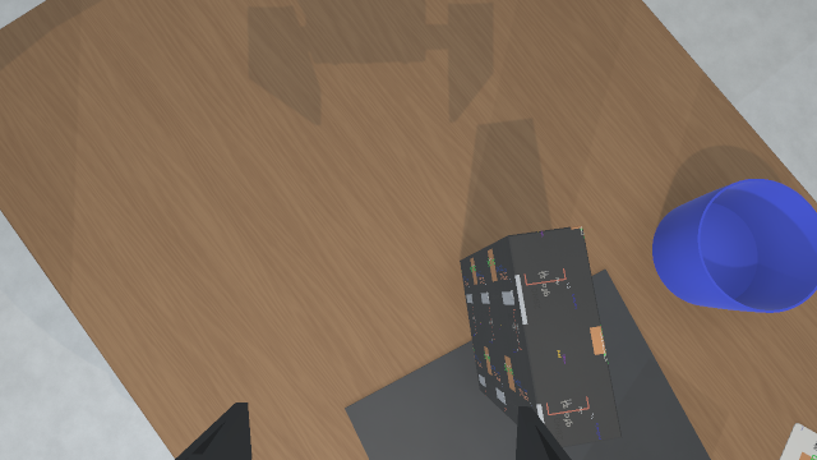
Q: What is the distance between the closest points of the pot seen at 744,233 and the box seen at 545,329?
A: 12.8 centimeters
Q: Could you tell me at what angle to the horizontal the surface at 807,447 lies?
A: 0 deg
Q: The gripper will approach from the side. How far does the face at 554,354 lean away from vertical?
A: 90 deg
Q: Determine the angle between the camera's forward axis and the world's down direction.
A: 8 deg
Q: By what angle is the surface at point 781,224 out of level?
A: 87 deg
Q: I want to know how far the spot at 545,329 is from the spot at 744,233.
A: 30.4 centimeters
